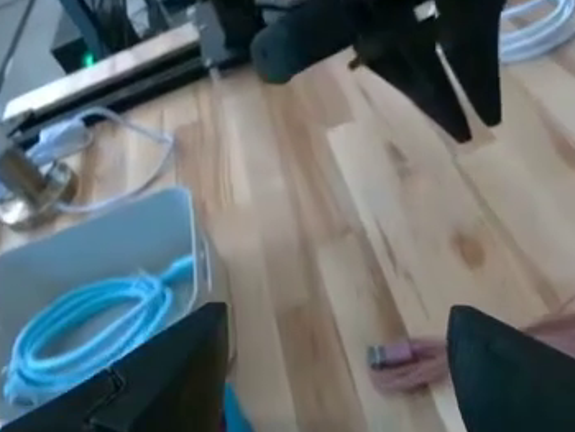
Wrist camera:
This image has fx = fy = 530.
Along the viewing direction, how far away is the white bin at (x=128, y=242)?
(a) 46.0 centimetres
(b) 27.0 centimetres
a
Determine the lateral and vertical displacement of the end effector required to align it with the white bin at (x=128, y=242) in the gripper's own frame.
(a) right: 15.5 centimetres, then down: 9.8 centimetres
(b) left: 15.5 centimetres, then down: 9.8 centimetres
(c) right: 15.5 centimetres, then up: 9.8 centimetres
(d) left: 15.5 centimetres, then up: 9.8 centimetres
b
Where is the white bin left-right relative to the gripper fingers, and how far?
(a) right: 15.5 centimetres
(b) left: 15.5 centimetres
b
